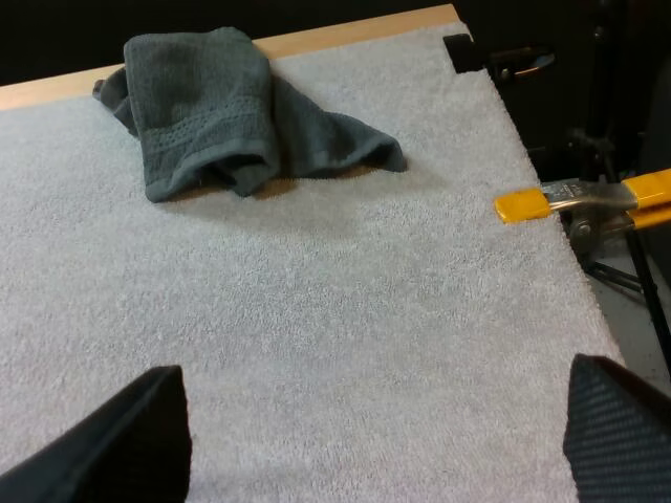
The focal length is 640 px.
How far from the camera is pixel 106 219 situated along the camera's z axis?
20.49 inches

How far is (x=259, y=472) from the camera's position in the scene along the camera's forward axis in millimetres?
344

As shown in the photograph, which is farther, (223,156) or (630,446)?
(223,156)

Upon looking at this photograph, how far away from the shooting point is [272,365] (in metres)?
0.393

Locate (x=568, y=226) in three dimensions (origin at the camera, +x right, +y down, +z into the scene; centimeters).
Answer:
(16.4, -2.5, 46.6)

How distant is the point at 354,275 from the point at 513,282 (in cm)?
10.4

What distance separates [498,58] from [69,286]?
42.5cm

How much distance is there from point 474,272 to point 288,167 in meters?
0.182

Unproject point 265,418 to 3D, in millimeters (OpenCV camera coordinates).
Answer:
(-44, 90, 367)

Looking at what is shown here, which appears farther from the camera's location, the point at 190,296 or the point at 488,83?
the point at 488,83

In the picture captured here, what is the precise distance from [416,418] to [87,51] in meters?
0.959

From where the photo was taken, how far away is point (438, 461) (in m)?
0.333

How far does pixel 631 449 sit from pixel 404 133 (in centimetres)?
46.7

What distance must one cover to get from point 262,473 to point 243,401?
4.8cm

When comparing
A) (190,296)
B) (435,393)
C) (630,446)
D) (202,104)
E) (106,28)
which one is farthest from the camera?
(106,28)

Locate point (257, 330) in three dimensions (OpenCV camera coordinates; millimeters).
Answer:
(-56, 45, 414)

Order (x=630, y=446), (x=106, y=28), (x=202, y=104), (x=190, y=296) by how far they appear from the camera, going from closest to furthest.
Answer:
(x=630, y=446)
(x=190, y=296)
(x=202, y=104)
(x=106, y=28)

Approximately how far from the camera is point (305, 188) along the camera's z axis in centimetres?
50.8

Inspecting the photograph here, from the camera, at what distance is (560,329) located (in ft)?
1.242

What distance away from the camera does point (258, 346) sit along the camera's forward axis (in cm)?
40.5

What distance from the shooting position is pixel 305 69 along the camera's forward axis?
625 millimetres

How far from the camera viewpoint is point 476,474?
325mm

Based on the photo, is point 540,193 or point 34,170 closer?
point 540,193
